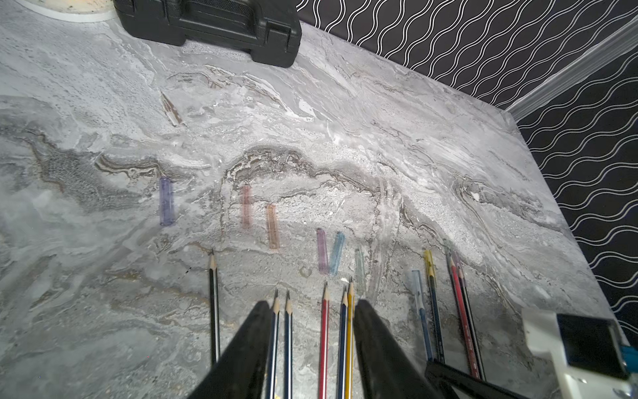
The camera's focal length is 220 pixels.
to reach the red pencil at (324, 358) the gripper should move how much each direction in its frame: right by 1.0cm, down by 14.5cm, forward by 6.0cm
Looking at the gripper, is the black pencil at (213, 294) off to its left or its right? left
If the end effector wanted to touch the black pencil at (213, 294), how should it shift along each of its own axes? left by 9.1cm, down by 8.4cm, forward by 7.9cm
